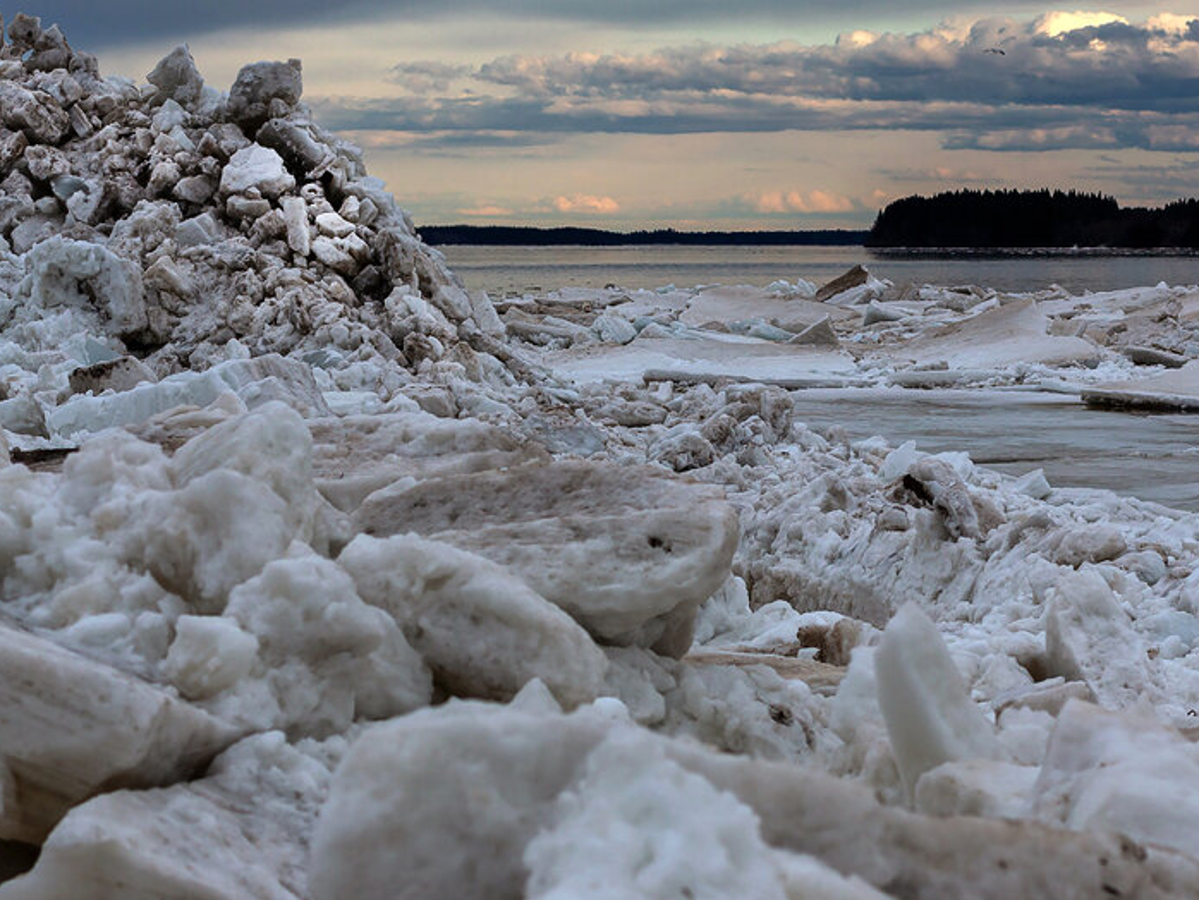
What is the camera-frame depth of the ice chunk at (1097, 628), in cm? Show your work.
Opposite edges: (1062, 573), (1135, 706)
Real size parallel to the image plane ≈ 34.0 cm
Size in the image = √((1135 - 1062)² + (706 - 573)²) = 152 px
Focal length ≈ 1600 px
Depth = focal length × real size / size in the image = 1600 × 34.0 / 152 = 357.9 cm
